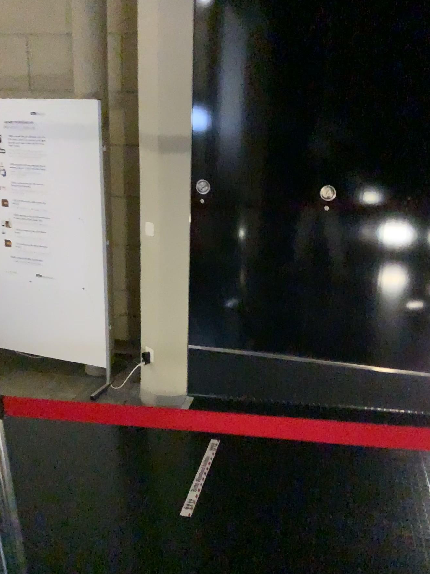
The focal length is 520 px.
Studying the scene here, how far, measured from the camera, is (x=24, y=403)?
1.20 m

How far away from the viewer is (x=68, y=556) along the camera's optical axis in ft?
6.66

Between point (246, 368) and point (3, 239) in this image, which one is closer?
point (246, 368)

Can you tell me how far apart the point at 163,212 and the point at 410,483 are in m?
1.90

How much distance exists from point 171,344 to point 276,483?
3.71 ft

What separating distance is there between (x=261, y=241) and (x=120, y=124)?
1.31m

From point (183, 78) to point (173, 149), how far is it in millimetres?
379

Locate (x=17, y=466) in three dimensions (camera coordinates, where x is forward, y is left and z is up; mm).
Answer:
(2555, 971, -882)

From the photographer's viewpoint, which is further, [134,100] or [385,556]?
[134,100]

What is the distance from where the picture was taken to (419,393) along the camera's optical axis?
288 centimetres

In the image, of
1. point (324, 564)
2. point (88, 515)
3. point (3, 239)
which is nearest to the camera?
point (324, 564)

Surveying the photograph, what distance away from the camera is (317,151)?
8.91ft

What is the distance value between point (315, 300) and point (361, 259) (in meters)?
0.34

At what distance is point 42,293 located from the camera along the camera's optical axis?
12.2ft

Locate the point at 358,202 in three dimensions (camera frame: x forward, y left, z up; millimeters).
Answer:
(2731, -763, 445)

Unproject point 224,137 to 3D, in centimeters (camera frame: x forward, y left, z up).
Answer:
(280, -5, 82)

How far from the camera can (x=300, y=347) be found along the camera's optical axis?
2.99 meters

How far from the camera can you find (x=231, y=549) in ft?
6.74

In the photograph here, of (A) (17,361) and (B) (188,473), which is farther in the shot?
(A) (17,361)

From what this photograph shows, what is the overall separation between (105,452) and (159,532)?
635 mm

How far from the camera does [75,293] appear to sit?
361 cm

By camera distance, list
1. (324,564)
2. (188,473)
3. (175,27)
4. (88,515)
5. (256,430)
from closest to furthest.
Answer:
(256,430)
(324,564)
(88,515)
(188,473)
(175,27)

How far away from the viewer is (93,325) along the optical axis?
367cm
